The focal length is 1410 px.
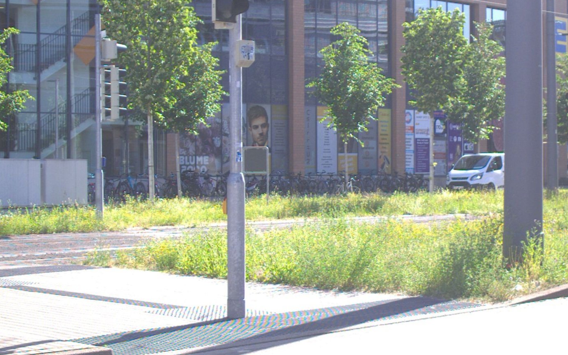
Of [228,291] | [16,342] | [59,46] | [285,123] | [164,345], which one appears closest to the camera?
[16,342]

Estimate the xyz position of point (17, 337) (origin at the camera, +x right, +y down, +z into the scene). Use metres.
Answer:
(-1.98, 1.19, 10.51)

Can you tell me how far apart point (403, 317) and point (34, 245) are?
1140 cm

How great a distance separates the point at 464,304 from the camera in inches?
545

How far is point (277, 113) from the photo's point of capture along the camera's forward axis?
68295 mm

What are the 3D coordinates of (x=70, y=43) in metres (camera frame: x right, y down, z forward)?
(-8.91, -5.55, 58.94)

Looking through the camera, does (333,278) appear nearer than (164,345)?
No

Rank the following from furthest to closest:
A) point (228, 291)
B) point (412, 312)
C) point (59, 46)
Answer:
point (59, 46), point (228, 291), point (412, 312)

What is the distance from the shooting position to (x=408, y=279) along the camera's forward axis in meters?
15.1

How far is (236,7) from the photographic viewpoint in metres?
12.1

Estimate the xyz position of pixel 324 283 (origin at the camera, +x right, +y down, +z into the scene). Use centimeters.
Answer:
(44, 115, 1548)

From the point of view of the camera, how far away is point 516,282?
15.0m

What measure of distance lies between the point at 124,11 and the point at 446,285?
70.2ft

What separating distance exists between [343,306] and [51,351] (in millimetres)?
4268

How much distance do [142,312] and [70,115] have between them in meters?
47.1

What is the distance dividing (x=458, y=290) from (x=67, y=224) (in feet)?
50.1

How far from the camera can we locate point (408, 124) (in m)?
74.7

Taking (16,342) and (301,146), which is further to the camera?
(301,146)

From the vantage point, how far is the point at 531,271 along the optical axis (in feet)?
50.3

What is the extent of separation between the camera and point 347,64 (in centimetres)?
5838

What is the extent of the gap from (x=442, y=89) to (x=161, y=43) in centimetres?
1032

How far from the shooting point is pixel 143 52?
3482 cm

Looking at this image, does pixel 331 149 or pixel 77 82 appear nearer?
pixel 77 82
